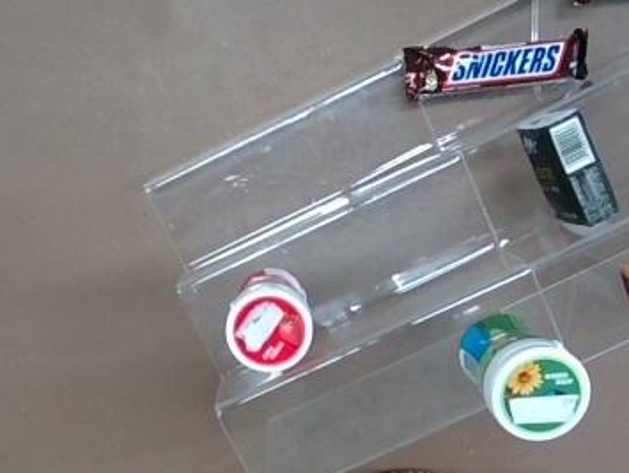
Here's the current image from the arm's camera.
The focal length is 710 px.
**Question:** What's the depth to pixel column 140, row 395, in centimetres?
**Answer:** 60.0

**Question:** Depth to pixel column 550, row 466, please. Report lengths in centimetres.
**Answer:** 61.7

**Question:** What is the distance between the camera and pixel column 181, row 385, in centimetres?
**Answer:** 60.1

**Question:** Straight-line distance, pixel column 11, row 445 to pixel column 181, row 385, in centimetres?
**Answer:** 16.0

**Question:** Seen from the camera, which is farther off, pixel column 459, row 390 or pixel column 567, row 470?
**Answer:** pixel column 567, row 470

**Question:** Looking at this photo, what's the depth of pixel column 87, row 217, in centimetres?
**Answer:** 57.8

**Question:** What's the depth to pixel column 11, row 445, in centimetres?
**Answer:** 60.2

